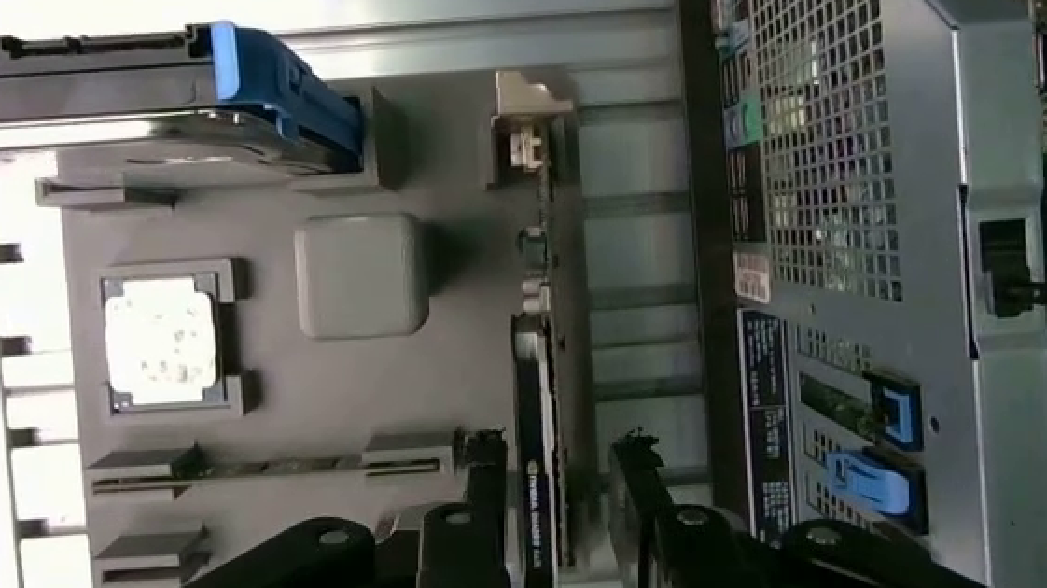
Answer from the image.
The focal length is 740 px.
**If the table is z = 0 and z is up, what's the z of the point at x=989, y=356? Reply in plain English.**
It's 16.4 centimeters up.

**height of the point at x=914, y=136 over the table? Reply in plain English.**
Its height is 14.8 centimeters.

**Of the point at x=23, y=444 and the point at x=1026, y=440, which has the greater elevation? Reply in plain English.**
The point at x=1026, y=440 is higher.

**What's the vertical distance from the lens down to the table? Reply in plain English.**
The camera is at 31.2 centimeters.

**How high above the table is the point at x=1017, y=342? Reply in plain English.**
It's 16.4 centimeters up.

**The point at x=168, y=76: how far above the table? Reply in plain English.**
It's 15.4 centimeters up.

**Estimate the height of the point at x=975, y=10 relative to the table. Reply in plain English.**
It's 16.1 centimeters up.

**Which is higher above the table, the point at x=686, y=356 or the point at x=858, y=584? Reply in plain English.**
It's the point at x=858, y=584.

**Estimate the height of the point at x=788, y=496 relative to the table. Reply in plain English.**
It's 1.7 centimeters up.

